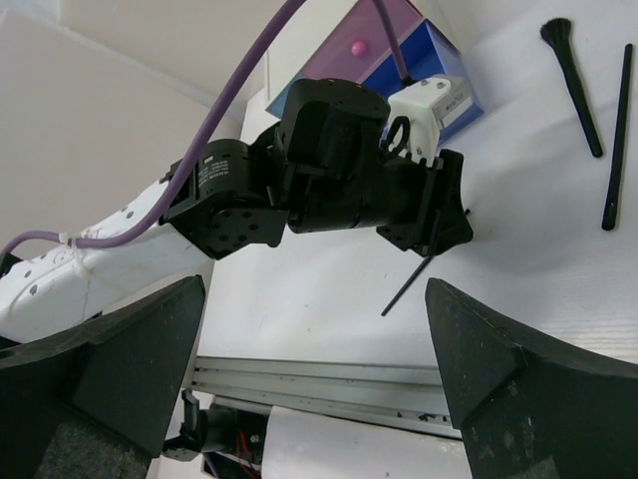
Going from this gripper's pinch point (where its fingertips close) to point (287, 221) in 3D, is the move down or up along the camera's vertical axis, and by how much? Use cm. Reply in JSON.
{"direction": "up", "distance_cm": 3.1}

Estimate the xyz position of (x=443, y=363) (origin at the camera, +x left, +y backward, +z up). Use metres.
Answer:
(-0.038, -0.127, -0.042)

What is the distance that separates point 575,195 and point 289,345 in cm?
44.1

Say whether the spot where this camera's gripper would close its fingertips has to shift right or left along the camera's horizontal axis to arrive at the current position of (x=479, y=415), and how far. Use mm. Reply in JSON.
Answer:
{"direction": "right", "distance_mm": 44}

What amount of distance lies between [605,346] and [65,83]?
3.568ft

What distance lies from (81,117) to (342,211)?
2.823 ft

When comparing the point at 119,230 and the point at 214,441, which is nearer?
the point at 119,230

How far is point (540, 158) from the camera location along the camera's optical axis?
0.387 metres

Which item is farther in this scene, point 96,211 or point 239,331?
point 96,211

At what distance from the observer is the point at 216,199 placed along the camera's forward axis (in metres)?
0.257

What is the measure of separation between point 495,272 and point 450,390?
298 millimetres

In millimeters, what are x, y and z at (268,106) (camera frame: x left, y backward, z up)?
(83, -549, 183)

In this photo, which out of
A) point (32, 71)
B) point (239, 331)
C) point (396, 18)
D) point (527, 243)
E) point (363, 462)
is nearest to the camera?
point (527, 243)

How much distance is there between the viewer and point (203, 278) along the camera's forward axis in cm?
97.3

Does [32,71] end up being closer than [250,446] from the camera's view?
No

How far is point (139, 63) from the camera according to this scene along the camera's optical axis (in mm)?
998

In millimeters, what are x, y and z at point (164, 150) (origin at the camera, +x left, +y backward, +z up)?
(414, -990, 219)

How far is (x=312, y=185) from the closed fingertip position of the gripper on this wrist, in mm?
139

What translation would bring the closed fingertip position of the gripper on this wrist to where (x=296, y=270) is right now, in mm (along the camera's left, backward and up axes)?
(47, -512, -39)

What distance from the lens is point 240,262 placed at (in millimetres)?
833

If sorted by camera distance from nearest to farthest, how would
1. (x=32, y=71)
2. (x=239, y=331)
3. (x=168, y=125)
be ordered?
1. (x=239, y=331)
2. (x=32, y=71)
3. (x=168, y=125)

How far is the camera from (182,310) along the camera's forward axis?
0.131m

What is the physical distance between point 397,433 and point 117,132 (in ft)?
2.946

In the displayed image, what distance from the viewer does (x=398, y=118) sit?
1.040 ft

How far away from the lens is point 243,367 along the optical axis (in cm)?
70.4

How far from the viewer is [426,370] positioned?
421mm

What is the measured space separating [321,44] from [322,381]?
1.455 feet
